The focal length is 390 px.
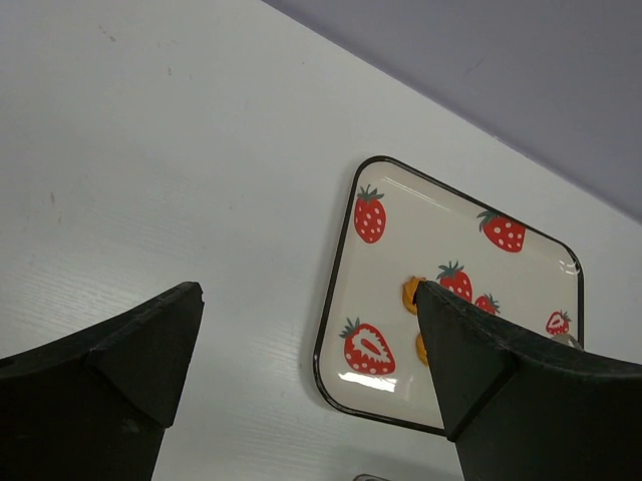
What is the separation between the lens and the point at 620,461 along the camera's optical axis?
53 mm

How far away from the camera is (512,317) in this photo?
1.525ft

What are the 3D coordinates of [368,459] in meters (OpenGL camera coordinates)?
(0.041, -0.194, -0.354)

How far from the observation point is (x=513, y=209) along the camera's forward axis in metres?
0.510

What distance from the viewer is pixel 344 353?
1.199ft

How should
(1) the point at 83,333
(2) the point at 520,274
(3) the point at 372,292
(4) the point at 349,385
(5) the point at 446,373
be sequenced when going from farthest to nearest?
1. (2) the point at 520,274
2. (3) the point at 372,292
3. (4) the point at 349,385
4. (5) the point at 446,373
5. (1) the point at 83,333

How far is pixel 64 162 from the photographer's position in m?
0.310

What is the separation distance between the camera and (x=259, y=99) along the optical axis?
1.295 ft

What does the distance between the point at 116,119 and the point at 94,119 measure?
0.055 ft

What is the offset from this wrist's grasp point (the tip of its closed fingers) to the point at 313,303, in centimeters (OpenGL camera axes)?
(-0.4, -3.7, -21.8)

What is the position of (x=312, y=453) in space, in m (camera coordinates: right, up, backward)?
(-0.010, -0.178, -0.335)

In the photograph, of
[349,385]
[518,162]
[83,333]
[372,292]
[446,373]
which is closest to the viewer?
[83,333]

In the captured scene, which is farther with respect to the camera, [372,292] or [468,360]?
[372,292]

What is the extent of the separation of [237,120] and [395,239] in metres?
0.202

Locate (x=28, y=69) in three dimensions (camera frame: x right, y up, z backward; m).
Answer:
(-0.240, 0.143, -0.315)

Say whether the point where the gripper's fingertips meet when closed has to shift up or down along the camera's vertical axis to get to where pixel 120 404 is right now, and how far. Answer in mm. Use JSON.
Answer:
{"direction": "down", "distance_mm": 20}

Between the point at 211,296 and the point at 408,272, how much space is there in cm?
20.5

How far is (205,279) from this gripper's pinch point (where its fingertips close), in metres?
0.207

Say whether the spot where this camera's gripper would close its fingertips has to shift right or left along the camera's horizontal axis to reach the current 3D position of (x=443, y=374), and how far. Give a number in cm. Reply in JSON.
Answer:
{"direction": "right", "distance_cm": 4.2}

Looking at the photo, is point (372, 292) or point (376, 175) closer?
point (372, 292)

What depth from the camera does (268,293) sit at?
1.156 ft

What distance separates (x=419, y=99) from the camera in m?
0.487

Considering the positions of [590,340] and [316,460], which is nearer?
[316,460]

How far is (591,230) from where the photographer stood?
22.46 inches

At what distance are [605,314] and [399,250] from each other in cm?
34.5

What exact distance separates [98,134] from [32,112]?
0.159 ft

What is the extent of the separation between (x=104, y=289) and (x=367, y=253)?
0.779 feet
